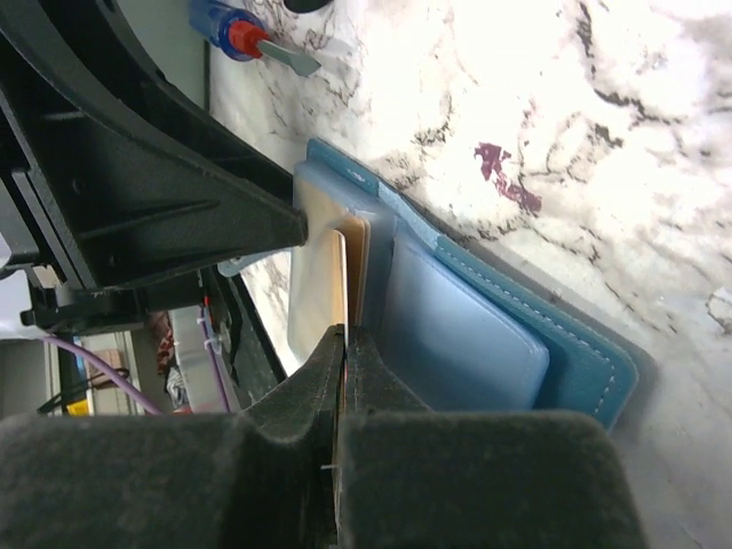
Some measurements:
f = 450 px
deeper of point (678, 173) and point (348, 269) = point (348, 269)
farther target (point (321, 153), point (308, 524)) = point (321, 153)
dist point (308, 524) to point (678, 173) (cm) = 8.4
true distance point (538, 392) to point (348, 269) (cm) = 7.5
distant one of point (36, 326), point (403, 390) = point (36, 326)
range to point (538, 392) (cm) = 10.0
